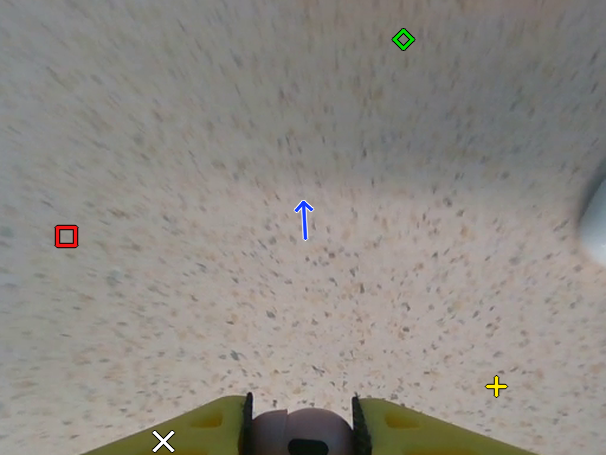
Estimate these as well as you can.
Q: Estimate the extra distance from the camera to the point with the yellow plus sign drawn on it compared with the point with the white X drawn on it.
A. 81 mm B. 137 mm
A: B
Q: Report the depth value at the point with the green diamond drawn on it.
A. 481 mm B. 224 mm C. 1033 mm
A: B
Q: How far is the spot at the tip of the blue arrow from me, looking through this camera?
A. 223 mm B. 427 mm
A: A
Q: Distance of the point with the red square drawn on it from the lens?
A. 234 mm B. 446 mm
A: A
